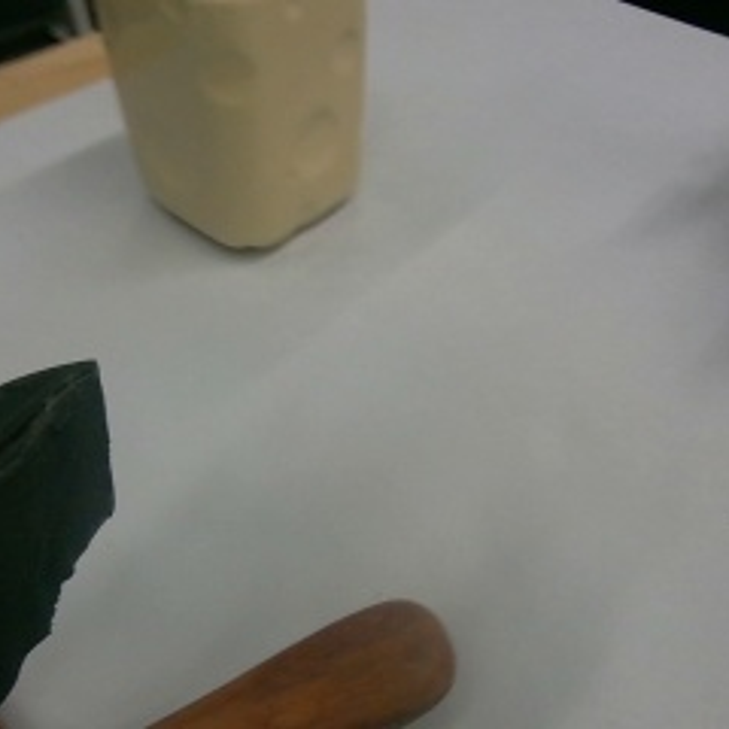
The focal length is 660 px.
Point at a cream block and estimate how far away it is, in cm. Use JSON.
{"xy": [238, 71], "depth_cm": 22.5}
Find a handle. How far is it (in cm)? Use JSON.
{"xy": [362, 675], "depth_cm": 16.6}
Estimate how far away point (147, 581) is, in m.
0.199
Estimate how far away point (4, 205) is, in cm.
31.0
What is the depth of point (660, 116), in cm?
38.7
